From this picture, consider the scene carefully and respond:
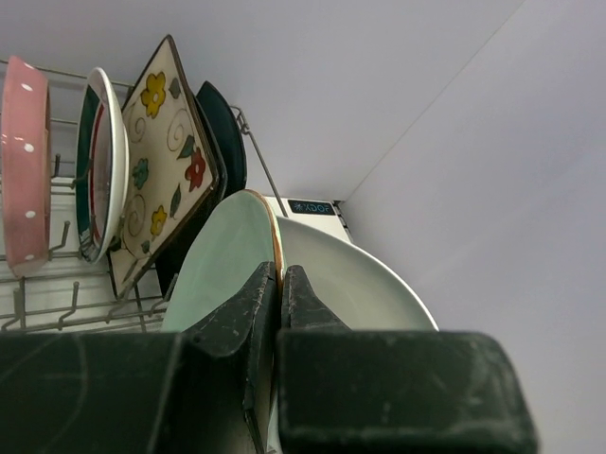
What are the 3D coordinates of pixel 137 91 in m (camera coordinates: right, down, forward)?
(-0.181, -0.160, 0.423)

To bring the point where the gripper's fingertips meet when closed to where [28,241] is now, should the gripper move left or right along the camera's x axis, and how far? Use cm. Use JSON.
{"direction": "left", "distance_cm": 20.5}

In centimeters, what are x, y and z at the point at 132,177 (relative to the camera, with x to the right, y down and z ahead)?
(-18.8, -6.1, 42.5)

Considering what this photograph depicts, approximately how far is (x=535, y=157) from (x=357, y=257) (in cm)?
39.1

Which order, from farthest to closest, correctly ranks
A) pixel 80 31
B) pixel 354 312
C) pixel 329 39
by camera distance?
pixel 329 39 → pixel 80 31 → pixel 354 312

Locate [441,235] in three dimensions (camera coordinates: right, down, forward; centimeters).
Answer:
(25.1, 0.9, 63.7)

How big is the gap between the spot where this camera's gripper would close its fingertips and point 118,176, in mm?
235

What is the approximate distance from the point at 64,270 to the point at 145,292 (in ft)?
0.302

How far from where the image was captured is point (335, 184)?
2.513ft

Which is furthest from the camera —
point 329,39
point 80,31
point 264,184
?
point 264,184

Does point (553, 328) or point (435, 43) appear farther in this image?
point (435, 43)

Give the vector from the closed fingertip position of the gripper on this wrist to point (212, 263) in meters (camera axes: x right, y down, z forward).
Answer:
(-0.045, 0.003, 0.078)

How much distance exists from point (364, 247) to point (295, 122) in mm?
316

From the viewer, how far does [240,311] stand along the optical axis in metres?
0.093

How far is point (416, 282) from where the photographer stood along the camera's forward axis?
0.677 meters

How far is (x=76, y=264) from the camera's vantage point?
0.435 metres

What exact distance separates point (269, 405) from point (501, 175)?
0.568 m

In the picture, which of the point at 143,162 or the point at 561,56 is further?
the point at 561,56

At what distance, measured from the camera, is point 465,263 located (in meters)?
0.602

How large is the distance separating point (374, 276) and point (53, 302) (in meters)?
0.348

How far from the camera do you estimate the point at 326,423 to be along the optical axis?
30mm

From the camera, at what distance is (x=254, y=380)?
7.7cm

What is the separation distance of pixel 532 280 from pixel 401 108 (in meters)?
0.343

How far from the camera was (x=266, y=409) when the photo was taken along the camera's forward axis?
10.2cm

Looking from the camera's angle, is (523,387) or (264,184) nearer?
(523,387)

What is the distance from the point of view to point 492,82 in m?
0.570

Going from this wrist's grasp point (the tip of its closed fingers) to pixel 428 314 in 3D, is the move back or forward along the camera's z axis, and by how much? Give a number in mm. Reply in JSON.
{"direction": "forward", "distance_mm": 97}
